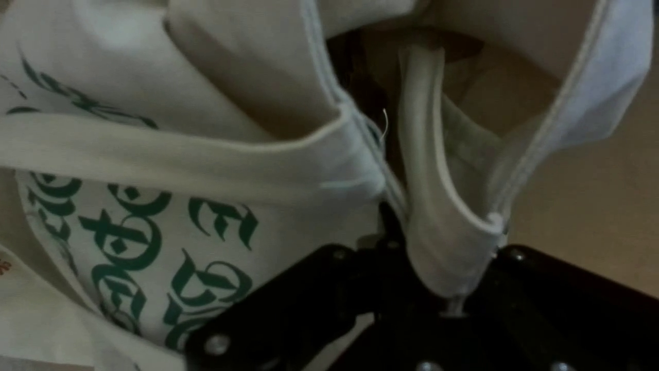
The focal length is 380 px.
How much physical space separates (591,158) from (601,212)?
0.101 ft

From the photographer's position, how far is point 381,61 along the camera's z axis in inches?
8.45

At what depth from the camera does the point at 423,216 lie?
0.115 metres

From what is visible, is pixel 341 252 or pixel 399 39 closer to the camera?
pixel 341 252

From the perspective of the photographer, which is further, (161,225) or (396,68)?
(396,68)

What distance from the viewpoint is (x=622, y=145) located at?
19.5 centimetres

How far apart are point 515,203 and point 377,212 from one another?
0.109m

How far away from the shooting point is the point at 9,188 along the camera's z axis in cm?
22.4

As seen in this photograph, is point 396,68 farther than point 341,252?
Yes

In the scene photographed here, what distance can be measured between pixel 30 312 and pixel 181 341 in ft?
0.662

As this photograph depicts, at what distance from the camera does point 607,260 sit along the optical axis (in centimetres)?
21.0

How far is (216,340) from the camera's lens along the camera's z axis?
0.085m

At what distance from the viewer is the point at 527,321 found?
8.4 centimetres

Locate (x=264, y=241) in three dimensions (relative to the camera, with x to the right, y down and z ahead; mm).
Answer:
(-31, 25, 175)

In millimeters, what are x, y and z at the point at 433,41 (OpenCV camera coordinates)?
(51, -73, 189)

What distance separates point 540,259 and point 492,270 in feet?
0.073

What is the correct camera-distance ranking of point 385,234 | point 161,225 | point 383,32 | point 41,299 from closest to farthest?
1. point 385,234
2. point 161,225
3. point 383,32
4. point 41,299

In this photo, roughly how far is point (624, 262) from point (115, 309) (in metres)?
0.271

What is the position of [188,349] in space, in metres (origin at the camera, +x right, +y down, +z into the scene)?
(-0.031, 0.035, 0.081)

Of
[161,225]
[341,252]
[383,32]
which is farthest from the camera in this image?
[383,32]

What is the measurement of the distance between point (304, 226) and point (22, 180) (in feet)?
0.526

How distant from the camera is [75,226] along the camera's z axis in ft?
0.638

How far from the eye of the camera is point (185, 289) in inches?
7.18
